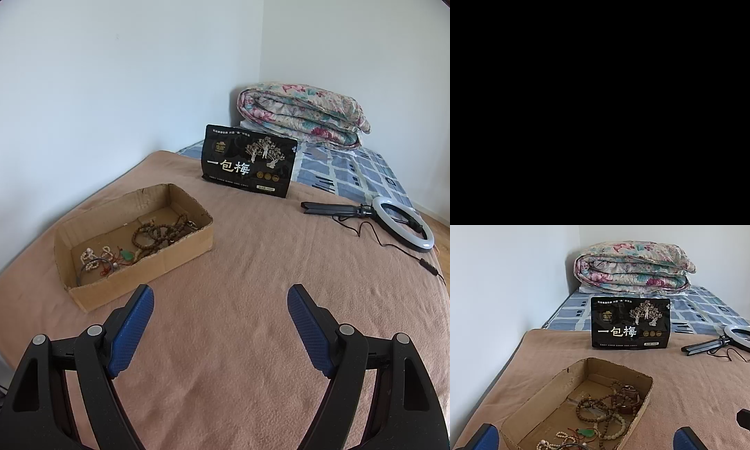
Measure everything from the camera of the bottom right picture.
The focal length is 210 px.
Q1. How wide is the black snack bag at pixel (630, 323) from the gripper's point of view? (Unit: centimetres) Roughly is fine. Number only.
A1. 16

